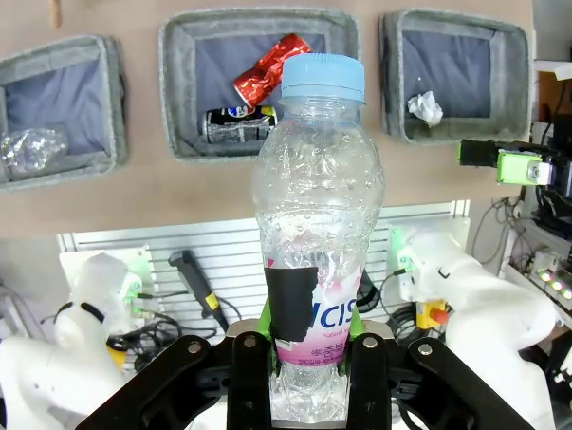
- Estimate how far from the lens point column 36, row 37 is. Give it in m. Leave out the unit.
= 0.435
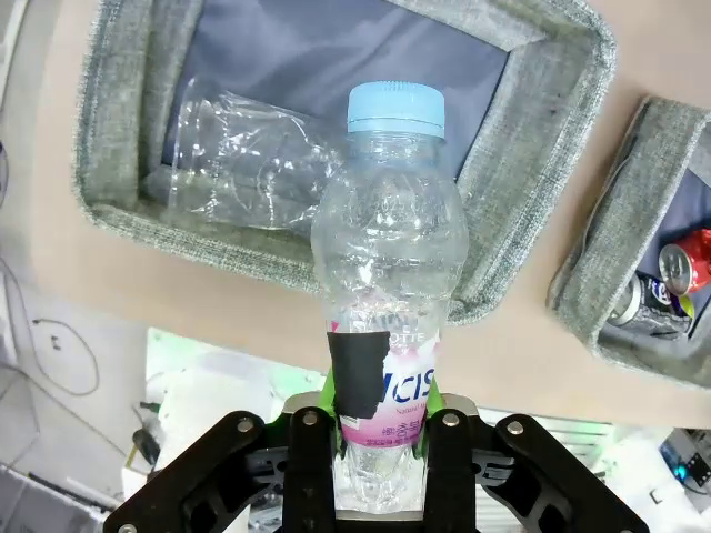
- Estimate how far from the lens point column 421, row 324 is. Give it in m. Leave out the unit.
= 0.109
